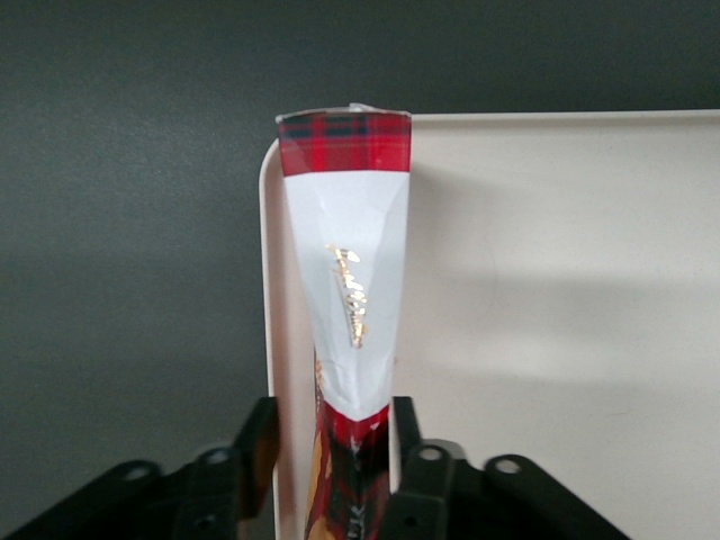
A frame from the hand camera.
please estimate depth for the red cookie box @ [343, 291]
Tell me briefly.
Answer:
The z-distance from the camera to the red cookie box @ [343, 291] is 13.0cm.
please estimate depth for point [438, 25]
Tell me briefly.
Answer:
The z-distance from the camera to point [438, 25] is 21.9cm.
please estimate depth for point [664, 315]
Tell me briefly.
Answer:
The z-distance from the camera to point [664, 315] is 23.1cm.
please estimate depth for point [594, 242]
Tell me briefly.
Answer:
The z-distance from the camera to point [594, 242] is 22.7cm.
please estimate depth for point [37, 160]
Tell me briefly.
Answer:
The z-distance from the camera to point [37, 160] is 23.3cm.
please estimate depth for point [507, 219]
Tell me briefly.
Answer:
The z-distance from the camera to point [507, 219] is 22.7cm.
